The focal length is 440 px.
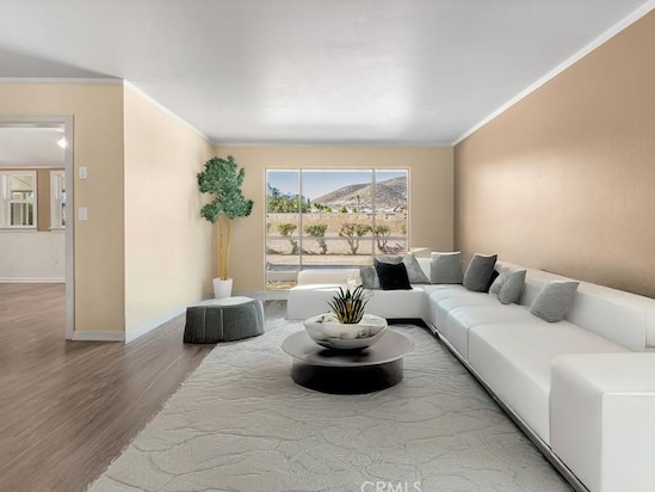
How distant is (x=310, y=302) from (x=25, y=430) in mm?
3461

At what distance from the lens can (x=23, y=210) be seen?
32.3ft

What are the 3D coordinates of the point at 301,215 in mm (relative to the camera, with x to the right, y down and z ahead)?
(-489, -571, 8339)

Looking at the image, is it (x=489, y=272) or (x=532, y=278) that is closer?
(x=532, y=278)

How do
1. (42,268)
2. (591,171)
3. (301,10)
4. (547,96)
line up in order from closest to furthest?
(301,10) < (591,171) < (547,96) < (42,268)

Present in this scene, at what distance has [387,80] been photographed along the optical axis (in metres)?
4.55

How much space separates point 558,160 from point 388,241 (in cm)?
425

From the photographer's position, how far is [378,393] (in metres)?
3.26

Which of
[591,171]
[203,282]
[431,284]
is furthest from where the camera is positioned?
[203,282]

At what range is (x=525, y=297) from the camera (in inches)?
164

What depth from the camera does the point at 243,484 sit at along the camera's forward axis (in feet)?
6.93

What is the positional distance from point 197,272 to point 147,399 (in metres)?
4.11

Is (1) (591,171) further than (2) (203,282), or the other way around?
(2) (203,282)

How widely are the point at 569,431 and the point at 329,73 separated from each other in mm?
3625

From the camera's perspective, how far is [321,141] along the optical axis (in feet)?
25.8

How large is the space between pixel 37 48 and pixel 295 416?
3778 millimetres

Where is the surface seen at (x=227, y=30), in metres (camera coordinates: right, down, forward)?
(-0.77, -1.66, 3.44)

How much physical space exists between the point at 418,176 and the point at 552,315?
198 inches

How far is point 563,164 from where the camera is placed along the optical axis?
13.9 ft

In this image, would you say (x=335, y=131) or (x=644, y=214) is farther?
(x=335, y=131)

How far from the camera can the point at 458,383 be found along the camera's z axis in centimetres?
344

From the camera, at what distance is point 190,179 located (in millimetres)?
6875

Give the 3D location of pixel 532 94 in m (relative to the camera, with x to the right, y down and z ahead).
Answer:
(2.27, -1.67, 4.86)
